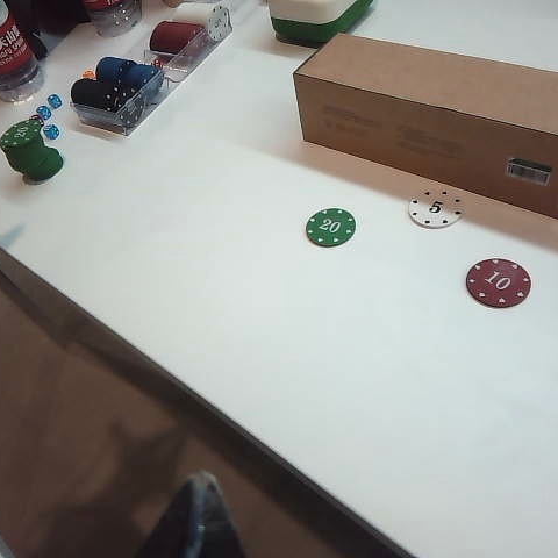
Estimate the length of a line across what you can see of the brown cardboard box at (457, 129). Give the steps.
Physical span ≈ 9.2 cm
Edges: (448, 184), (471, 57)
Apparent span = √((471 - 448)² + (184 - 57)²) = 129 px
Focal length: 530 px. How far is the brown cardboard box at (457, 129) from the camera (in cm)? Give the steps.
Distance = focal length · physical span / apparent span = 530 · 9.2 / 129 = 37.8 cm
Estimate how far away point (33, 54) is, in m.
0.65
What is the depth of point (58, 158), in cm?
54.5
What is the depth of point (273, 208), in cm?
44.2
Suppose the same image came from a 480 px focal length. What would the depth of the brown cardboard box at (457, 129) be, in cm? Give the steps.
Distance = focal length · physical span / apparent span = 480 · 9.2 / 129 = 34.2 cm
